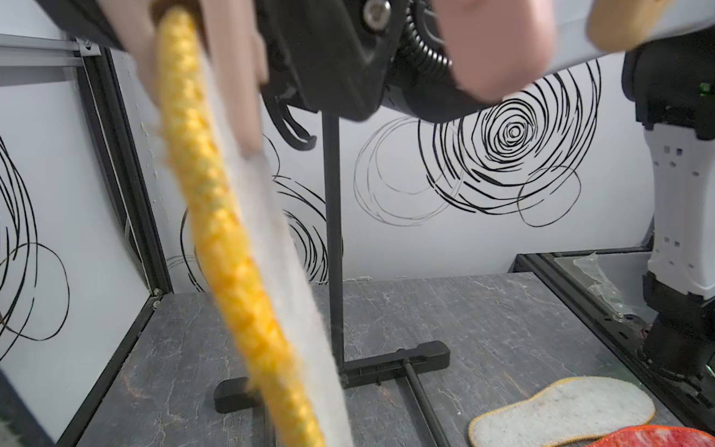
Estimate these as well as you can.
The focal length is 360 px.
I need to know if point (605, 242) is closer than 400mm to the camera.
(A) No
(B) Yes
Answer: (A)
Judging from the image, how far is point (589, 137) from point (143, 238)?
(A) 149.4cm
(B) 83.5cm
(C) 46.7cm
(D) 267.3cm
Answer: (B)
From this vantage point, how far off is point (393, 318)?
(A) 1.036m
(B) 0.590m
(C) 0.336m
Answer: (B)
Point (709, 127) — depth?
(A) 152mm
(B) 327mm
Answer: (B)
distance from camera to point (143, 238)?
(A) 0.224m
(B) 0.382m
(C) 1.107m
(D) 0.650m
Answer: (D)
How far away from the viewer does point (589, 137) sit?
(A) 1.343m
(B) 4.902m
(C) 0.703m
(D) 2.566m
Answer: (C)
